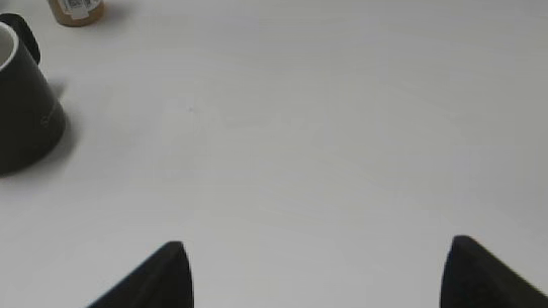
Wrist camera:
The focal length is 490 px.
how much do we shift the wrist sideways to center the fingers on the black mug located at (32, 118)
Left: 8.3 in
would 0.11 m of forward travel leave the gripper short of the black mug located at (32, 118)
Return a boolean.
True
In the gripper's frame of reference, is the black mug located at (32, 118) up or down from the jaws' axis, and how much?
Down: 1.7 in
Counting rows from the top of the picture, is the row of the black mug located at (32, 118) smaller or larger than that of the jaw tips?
Smaller
